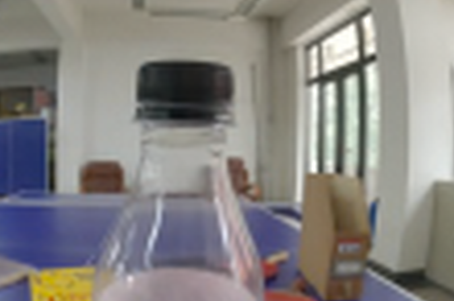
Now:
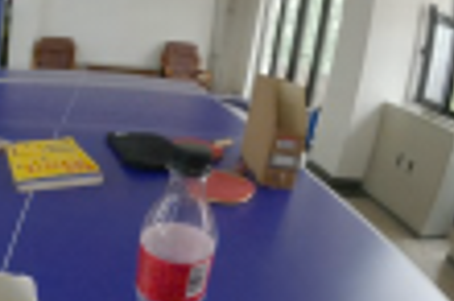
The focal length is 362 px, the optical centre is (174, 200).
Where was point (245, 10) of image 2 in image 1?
[285, 115]
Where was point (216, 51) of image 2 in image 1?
[263, 163]
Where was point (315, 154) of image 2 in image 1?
[376, 253]
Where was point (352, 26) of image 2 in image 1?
[392, 109]
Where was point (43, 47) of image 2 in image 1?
[90, 171]
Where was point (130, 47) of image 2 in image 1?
[177, 167]
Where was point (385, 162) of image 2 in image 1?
[446, 244]
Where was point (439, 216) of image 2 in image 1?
out of view
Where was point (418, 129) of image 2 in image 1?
out of view
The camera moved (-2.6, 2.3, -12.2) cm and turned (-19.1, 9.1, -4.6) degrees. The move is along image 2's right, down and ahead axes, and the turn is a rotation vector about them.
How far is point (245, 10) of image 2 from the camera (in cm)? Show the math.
Match in image 1: (285, 115)
Lens distortion: too large to triangulate
Estimated depth ≈ 572.0 cm
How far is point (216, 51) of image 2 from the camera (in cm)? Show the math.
Match in image 1: (263, 163)
Lens distortion: too large to triangulate
Estimated depth ≈ 631.9 cm
